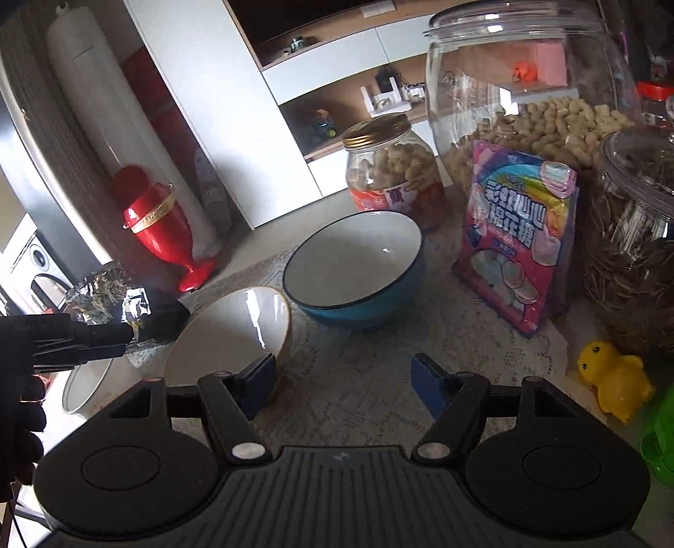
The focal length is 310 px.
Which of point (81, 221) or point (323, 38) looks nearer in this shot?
point (81, 221)

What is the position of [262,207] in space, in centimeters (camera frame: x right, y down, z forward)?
(-44.1, -42.8, 167.1)

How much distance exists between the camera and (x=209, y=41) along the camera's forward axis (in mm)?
1063

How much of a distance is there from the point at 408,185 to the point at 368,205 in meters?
0.06

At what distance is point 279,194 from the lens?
1631mm

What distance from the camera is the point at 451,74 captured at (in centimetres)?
27.1

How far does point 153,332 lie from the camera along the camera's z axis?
1.366ft

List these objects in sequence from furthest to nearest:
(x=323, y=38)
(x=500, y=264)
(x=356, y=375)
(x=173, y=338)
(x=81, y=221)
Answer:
(x=323, y=38), (x=81, y=221), (x=173, y=338), (x=356, y=375), (x=500, y=264)

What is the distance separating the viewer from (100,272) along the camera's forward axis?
37.2 cm

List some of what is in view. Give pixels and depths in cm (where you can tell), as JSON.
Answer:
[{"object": "pink marshmallow bag", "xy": [518, 240], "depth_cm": 22.6}, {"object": "seed jar", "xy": [632, 252]}, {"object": "yellow-rimmed bowl", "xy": [232, 329], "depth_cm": 33.0}, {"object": "yellow toy duck", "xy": [611, 380]}, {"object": "big clear jar", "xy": [527, 105]}, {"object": "blue bowl", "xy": [354, 269], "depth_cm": 34.1}]

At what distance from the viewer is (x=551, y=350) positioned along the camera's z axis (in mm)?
205

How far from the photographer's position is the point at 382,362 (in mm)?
275

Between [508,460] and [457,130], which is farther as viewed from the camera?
[457,130]

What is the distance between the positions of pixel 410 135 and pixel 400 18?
1.33 meters

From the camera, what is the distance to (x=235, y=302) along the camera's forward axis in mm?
331

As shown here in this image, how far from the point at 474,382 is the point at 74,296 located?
1.917ft

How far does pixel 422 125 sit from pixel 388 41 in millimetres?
482

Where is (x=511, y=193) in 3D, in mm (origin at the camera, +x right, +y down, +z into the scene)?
(138, -75, 223)
